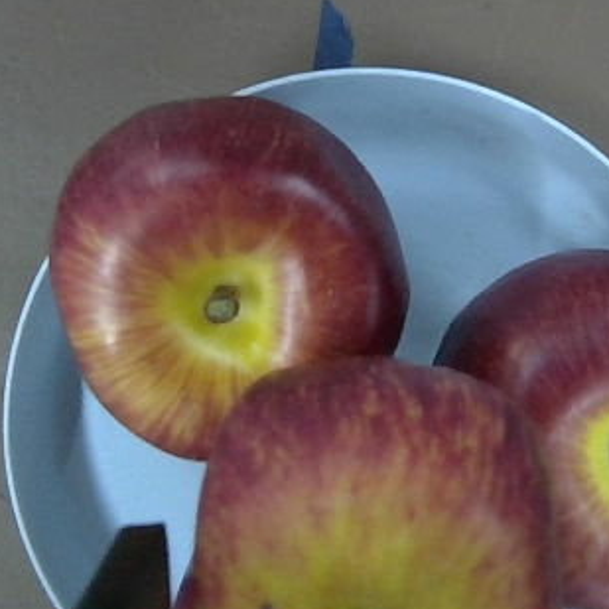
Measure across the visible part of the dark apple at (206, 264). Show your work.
Actual size ≈ 6.7 cm
Edge pixels: (71, 341), (367, 173)
Size in the image = √((367 - 71)² + (341 - 173)²) = 340 px
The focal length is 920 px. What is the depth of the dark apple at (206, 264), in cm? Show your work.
Distance = focal length × actual size / size in the image = 920 × 6.7 / 340 = 18.1 cm
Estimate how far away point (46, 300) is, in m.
0.224
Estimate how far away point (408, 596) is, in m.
0.121
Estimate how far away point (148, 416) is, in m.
0.175
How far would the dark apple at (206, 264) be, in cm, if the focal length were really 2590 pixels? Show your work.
Distance = focal length × actual size / size in the image = 2590 × 6.7 / 340 = 51.0 cm
